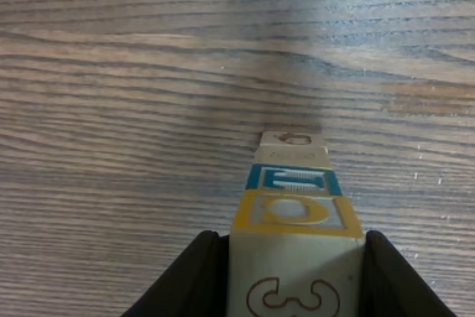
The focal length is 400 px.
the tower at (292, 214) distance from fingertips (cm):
1.1
